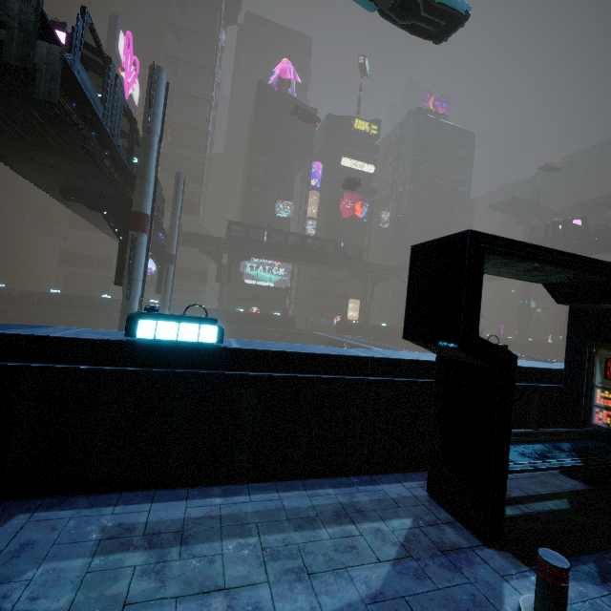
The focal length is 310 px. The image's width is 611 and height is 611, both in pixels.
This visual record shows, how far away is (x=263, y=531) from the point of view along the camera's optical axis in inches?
143

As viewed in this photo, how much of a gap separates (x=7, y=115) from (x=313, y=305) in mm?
54117

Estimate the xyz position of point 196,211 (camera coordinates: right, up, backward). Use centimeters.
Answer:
(-2132, 1834, -5959)

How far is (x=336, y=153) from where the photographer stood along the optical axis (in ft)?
202

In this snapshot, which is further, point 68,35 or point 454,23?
point 68,35

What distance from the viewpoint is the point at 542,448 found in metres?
4.93

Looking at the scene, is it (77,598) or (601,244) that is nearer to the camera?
(77,598)

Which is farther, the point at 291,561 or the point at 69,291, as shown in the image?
the point at 69,291

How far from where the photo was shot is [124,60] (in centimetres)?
4525

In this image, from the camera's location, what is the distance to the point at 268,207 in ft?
193

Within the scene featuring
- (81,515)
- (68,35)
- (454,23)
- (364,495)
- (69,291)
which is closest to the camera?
(81,515)

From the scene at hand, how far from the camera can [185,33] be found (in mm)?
57562

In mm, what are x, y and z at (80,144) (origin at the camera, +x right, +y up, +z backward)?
(-8458, 6051, -11492)

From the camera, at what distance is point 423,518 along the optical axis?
4.19 metres

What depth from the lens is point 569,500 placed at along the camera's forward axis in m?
5.07

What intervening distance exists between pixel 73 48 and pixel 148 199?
7.30 meters

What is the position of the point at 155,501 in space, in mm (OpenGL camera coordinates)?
(-1953, -2549, -3969)

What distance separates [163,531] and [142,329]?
2445 mm

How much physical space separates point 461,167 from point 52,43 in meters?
81.5

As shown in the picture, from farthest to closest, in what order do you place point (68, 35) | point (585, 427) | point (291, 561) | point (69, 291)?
point (69, 291), point (68, 35), point (585, 427), point (291, 561)

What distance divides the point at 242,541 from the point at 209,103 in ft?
237

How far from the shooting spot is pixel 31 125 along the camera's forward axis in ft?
34.4

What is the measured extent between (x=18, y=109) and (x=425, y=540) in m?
15.0
